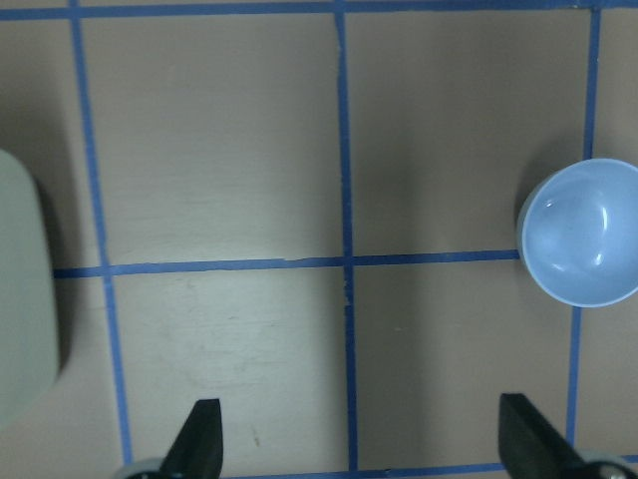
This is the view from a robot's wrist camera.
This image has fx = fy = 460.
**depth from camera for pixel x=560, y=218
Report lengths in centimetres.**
46.8cm.

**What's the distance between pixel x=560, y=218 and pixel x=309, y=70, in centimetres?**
29.0cm.

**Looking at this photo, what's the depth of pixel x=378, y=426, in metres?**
0.497m.

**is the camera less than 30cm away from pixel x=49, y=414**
Nope.

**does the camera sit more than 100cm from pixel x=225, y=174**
Nope.

